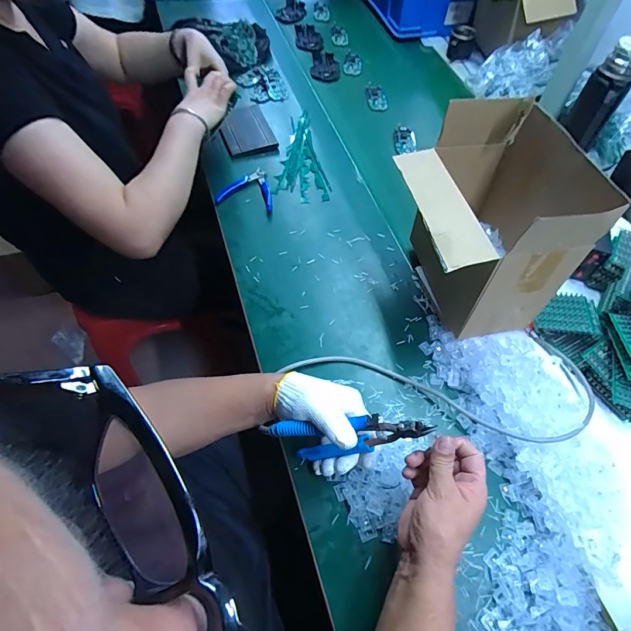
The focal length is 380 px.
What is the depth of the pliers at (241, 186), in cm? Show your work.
Edge pixels: (214, 198), (272, 198)
True span parallel to the image plane ≈ 11.1 cm
Span in pixels = 272 - 214 = 58 px
Distance = focal length × true span / span in pixels = 380 × 11.1 / 58 = 72.7 cm
